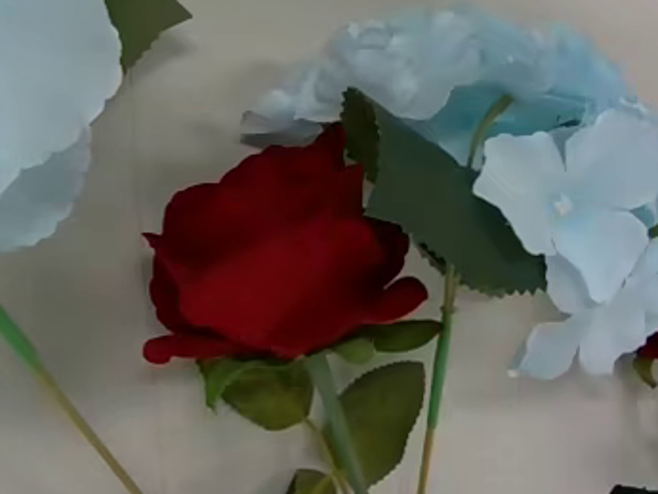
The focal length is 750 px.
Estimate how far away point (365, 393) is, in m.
0.290
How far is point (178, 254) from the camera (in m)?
0.220
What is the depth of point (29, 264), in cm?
24.4
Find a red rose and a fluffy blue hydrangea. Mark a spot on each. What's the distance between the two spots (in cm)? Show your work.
Red rose: pixel (279, 248), depth ≈ 20.7 cm
Fluffy blue hydrangea: pixel (618, 220), depth ≈ 22.4 cm
Offset across the image ≈ 10.2 cm
Depth offset = 22.4 − 20.7 = 1.7 cm
Total distance = √(offset across the image² + depth offset²) = √(10.2² + 1.7²) = 10.3 cm
